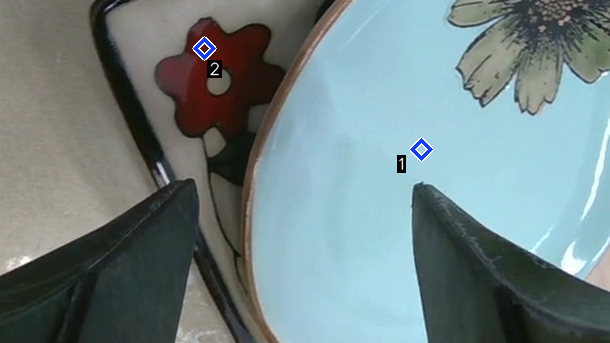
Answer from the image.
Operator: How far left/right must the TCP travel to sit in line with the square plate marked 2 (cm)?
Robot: 3.0 cm to the left
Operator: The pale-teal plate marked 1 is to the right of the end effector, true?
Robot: Yes
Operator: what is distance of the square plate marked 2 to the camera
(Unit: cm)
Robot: Approximately 16.1 cm
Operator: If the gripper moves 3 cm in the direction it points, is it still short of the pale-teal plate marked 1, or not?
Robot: Yes
